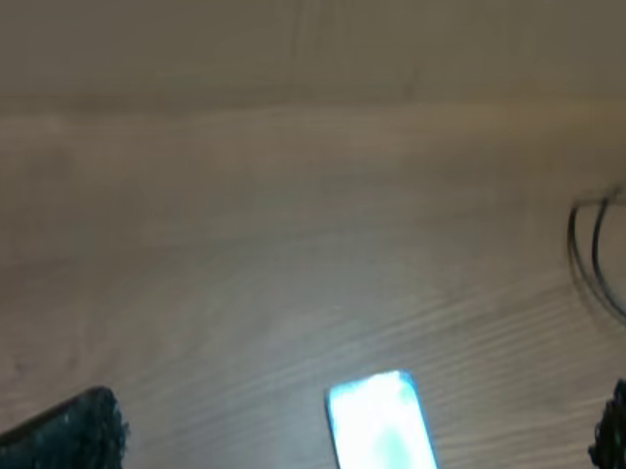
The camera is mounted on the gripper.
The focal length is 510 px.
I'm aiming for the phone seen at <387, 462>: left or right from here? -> The answer is right.
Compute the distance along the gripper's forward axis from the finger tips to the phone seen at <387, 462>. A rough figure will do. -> Approx. 20 cm.
